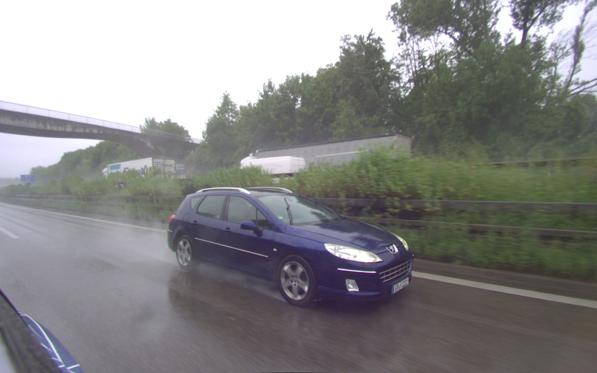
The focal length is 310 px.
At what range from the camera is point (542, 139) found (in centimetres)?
2466

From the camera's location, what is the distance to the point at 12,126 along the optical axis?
122 feet

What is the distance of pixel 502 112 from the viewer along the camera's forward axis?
2566cm

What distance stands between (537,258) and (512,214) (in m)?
0.83

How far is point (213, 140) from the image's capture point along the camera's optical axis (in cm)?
5275

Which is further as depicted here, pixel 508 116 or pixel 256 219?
pixel 508 116

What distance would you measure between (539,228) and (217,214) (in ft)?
20.2

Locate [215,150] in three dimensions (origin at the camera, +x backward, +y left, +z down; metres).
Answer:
(-54.48, 13.73, -5.93)

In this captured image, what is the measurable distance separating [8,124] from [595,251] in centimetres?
5088

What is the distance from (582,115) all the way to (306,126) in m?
27.6

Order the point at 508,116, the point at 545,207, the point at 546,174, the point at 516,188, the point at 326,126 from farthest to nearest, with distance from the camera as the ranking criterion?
1. the point at 326,126
2. the point at 508,116
3. the point at 546,174
4. the point at 516,188
5. the point at 545,207

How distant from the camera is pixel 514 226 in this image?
5.54 meters

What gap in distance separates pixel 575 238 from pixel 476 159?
2052 millimetres

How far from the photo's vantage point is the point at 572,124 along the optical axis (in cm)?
2188

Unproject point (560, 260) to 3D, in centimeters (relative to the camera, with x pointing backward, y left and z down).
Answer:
(-479, -411, 113)

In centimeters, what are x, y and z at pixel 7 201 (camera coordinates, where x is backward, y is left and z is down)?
(-4592, 4233, 232)

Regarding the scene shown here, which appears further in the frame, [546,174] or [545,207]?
[546,174]

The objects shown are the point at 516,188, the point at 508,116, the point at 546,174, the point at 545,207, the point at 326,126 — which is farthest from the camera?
the point at 326,126

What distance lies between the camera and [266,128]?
143 ft

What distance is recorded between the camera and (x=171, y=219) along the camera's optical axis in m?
5.54

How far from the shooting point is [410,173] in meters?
6.87

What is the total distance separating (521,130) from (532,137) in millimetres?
1562

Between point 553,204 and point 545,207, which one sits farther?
point 553,204
